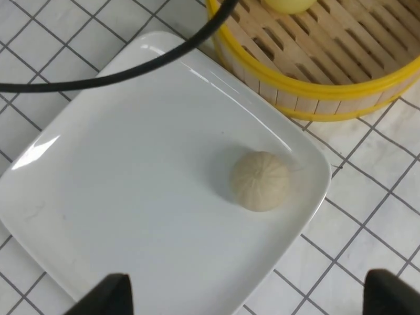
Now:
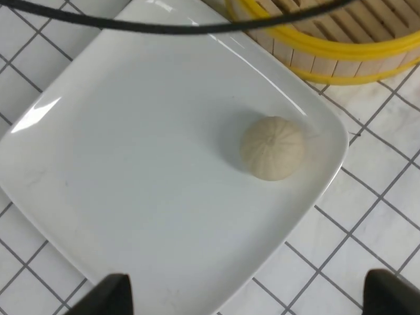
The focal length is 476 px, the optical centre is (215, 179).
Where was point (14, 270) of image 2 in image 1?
[13, 301]
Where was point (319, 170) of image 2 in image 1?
[304, 201]
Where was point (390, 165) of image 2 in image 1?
[371, 195]
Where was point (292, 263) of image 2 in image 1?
[281, 290]
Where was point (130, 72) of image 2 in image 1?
[126, 111]
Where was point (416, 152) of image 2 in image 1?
[394, 183]
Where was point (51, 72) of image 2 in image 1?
[50, 111]
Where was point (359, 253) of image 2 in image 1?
[344, 279]
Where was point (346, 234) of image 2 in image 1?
[331, 261]
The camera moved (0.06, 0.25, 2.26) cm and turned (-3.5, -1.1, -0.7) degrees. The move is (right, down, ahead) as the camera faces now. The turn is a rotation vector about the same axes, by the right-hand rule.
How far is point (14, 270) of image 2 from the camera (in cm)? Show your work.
Match in image 1: (13, 301)
Lens distortion: small
Without the rotation = (13, 301) rotated by (3.5, 1.1, 0.7) degrees = (25, 267)
Parallax in x = 25 - 14 = 11 px
Pixels from centre = 25 - 215 = -190 px
Depth = (focal length × move right - pixels from centre × move ahead) / parallax = (476 × 0.06 - (-190) × 2.26) / 11 = (28.56 - (-429.4)) / 11 = 457.96 / 11 = 41.6 cm
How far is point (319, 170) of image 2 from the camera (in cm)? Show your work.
Match in image 1: (304, 201)
Lens distortion: small
Without the rotation = (304, 201) rotated by (3.5, 1.1, 0.7) degrees = (313, 173)
Parallax in x = 313 - 319 = -6 px, too small to triangulate
Estimated depth ≈ 39.1 cm
